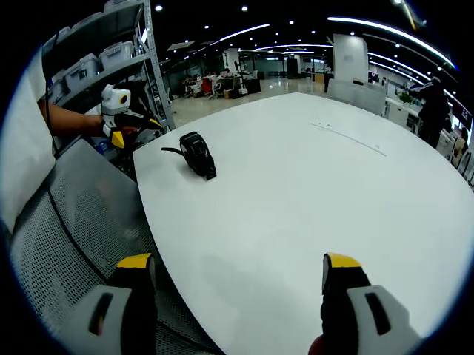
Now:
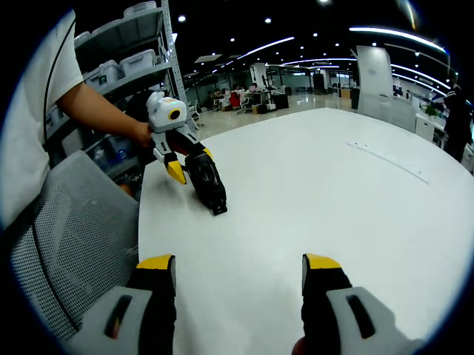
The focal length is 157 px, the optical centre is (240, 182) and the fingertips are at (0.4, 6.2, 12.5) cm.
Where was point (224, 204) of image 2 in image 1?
[213, 171]
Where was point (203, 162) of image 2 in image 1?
[196, 139]
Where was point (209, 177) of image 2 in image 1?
[202, 150]
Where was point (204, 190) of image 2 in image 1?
[198, 161]
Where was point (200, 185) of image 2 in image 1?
[194, 157]
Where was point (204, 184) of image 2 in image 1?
[198, 156]
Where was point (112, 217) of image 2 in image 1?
[116, 197]
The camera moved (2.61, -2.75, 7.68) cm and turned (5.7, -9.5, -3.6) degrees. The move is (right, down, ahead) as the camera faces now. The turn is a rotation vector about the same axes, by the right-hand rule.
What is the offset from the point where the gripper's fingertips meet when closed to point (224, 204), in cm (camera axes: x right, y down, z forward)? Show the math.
Match in image 1: (213, 171)
Lens distortion: small
With the camera's turn undone = (213, 171) rotated by (-5.7, 9.5, 3.6) degrees = (240, 186)
Shift in y = 186 - 204 = -18 px
Pixels from centre = 186 - 182 = 4 px
Depth = (focal length × move down - pixels from centre × move ahead) / shift = (157 × (-2.75) - 4 × 7.68) / (-18) = (-431.75 - 30.72) / (-18) = -462.47 / (-18) = 25.7 cm
Right of the camera = (x - centre x) × depth / focal length = (224 - 240) × 25.7 / 157 = -2.6 cm
Down from the camera = (y - centre y) × depth / focal length = (204 - 182) × 25.7 / 157 = 3.6 cm
From the fingertips = (right, down, depth) - fingertips = (-2.6, 3.6, 25.7) - (0.4, 6.2, 12.5) = (-3.0, -2.6, 13.2) cm
If I closed now, would that point be between the fingertips? no
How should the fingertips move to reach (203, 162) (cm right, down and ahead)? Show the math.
Match in image 1: (196, 139)
Lens distortion: too large to triangulate
Depth ≈ 25.0 cm
Right of the camera ≈ -6.0 cm
Down from the camera ≈ -3.3 cm
From the fingertips = (right, down, depth) - fingertips = (-6.0, -3.3, 25.0) - (0.4, 6.2, 12.5) = (-6.4, -9.5, 12.5) cm
If I closed now, would that point be between the fingertips? no
